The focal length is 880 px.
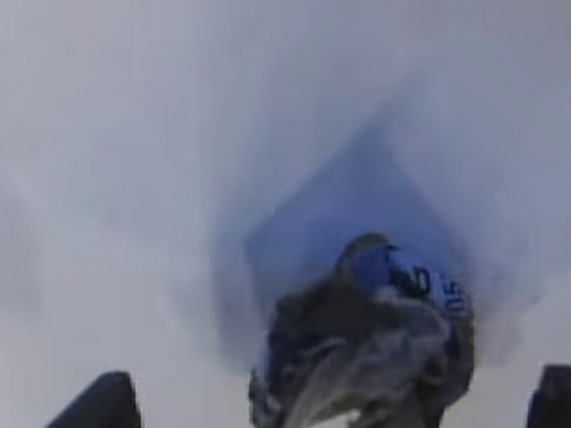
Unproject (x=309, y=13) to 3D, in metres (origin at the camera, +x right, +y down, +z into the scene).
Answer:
(0.003, -0.025, 0.109)

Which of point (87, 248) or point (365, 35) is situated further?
point (87, 248)

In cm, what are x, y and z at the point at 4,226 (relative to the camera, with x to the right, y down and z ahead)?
(-4.2, 0.2, 13.7)

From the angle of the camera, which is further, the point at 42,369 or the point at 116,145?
the point at 42,369

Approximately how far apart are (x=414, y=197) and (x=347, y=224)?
0.42 inches

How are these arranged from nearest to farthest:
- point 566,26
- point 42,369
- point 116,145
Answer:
point 566,26 → point 116,145 → point 42,369

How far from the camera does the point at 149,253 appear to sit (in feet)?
0.442

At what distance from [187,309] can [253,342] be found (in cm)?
1.2

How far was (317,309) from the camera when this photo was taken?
0.112 m

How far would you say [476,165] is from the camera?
0.383 feet

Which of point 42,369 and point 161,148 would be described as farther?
point 42,369

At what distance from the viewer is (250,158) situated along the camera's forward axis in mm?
122

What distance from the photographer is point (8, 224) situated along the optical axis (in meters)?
0.136

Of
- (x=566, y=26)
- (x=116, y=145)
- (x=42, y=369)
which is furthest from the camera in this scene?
(x=42, y=369)

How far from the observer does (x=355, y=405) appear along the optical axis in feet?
0.406

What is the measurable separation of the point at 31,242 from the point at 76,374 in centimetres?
2.7

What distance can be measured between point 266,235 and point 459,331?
0.101 feet

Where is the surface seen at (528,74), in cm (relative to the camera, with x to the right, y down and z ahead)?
(3.0, -1.7, 10.9)

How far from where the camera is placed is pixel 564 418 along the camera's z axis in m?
0.100

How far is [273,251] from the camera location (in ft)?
0.428

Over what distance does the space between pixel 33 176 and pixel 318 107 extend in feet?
0.144

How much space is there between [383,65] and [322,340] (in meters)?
0.036

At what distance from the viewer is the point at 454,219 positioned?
4.80 inches
